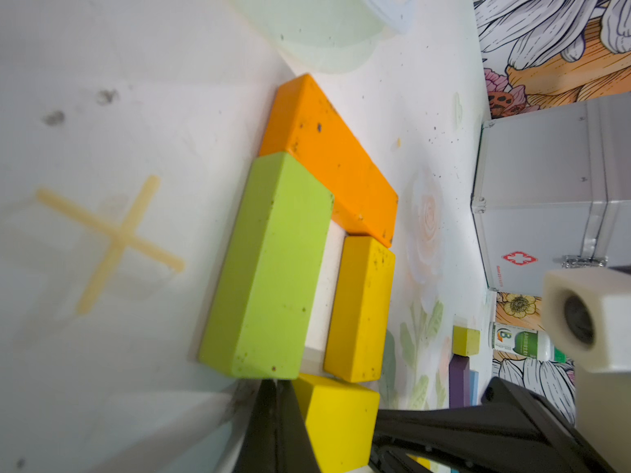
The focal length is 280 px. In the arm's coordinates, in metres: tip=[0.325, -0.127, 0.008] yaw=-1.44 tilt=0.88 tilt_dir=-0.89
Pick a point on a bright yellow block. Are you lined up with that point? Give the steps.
Bright yellow block: pixel (338, 429)
Where the gripper would land, going straight down: (270, 387)
Gap right in the picture ≈ 0.024 m
Gap up in the picture ≈ -0.019 m
Picture right, in the arm's axes = (cos(yaw), sin(yaw)) = (cos(-1.44), sin(-1.44)) = (0.130, -0.991)
Picture up, in the arm's axes = (-sin(yaw), cos(yaw)) = (0.991, 0.130)
Move = gap right × picture right + gap up × picture up = 0.024 × (0.130, -0.991) + (-0.019) × (0.991, 0.130) = (-0.016, -0.026) m
New position = tip + move = (0.325, -0.127) + (-0.016, -0.026) = (0.309, -0.153) m
Distance to move = √((-0.016)² + (-0.026)²) = 0.031 m
Lined up (within 0.02 m)? 0.031 ≥ 0.02, so no
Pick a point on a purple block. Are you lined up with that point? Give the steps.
Purple block: pixel (459, 381)
Where the gripper would land, going straight down: (270, 387)
Gap right in the picture ≈ 0.275 m
Gap up in the picture ≈ -0.106 m, after correcting for the viewing angle (in raw pixels, the point is above the landing spot)
Picture right, in the arm's axes = (cos(yaw), sin(yaw)) = (cos(-1.44), sin(-1.44)) = (0.130, -0.991)
Picture up, in the arm's axes = (-sin(yaw), cos(yaw)) = (0.991, 0.130)
Move = gap right × picture right + gap up × picture up = 0.275 × (0.130, -0.991) + (-0.106) × (0.991, 0.130) = (-0.069, -0.286) m
New position = tip + move = (0.325, -0.127) + (-0.069, -0.286) = (0.256, -0.413) m
Distance to move = √((-0.069)² + (-0.286)²) = 0.294 m
Lined up (within 0.02 m)? 0.294 ≥ 0.02, so no
